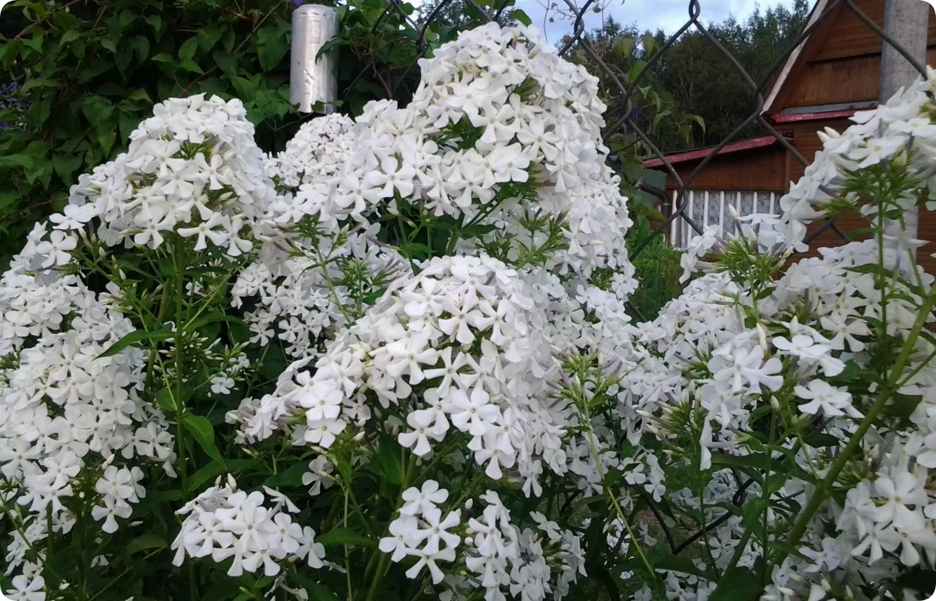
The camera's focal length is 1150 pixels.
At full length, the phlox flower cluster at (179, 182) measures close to 18.0cm.
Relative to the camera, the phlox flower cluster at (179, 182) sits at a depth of 93.7cm.
